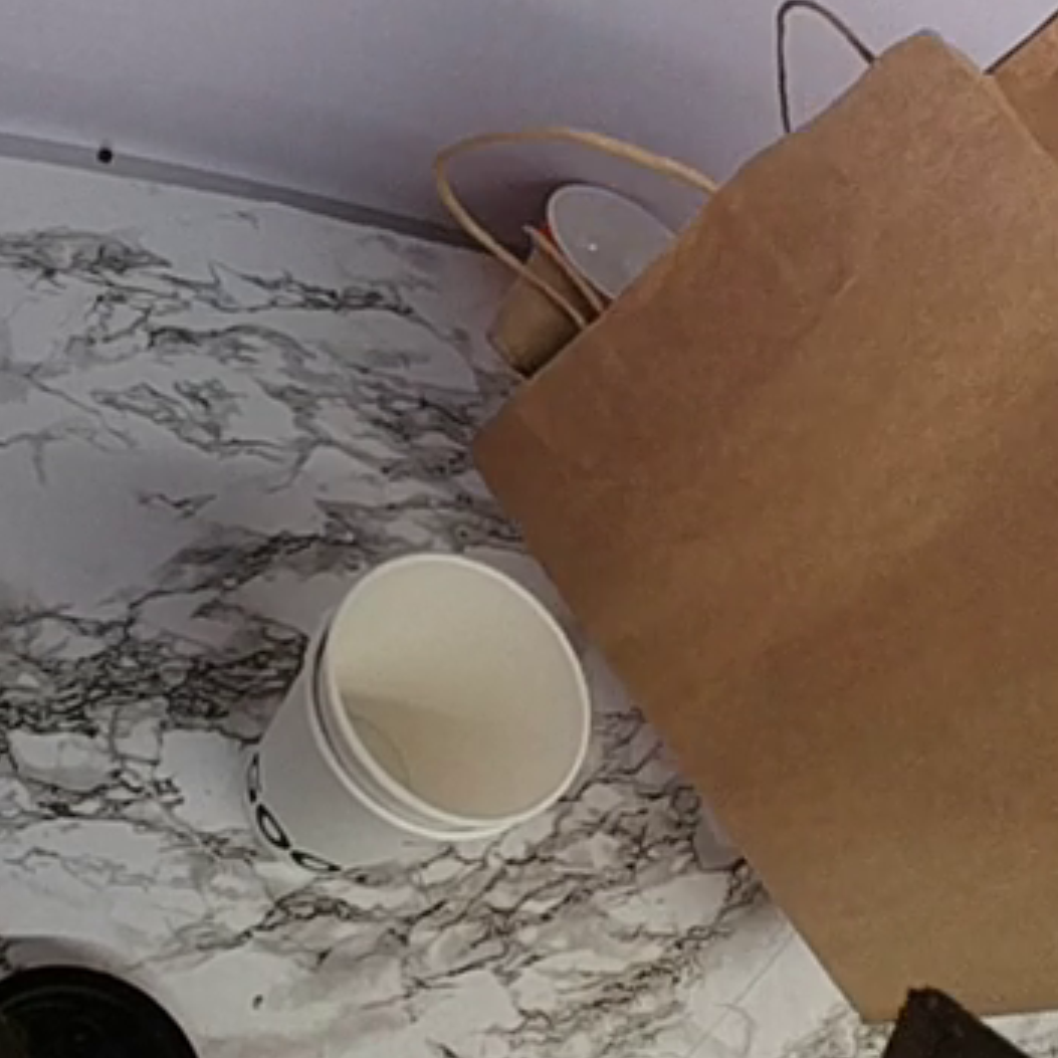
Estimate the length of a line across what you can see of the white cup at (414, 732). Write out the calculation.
True span ≈ 8.5 cm
Opposite edges: (376, 570), (441, 843)
Span in pixels = √((441 - 376)² + (843 - 570)²) = 281 px
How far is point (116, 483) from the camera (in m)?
0.426
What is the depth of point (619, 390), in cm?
40.8
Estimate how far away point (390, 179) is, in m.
0.612
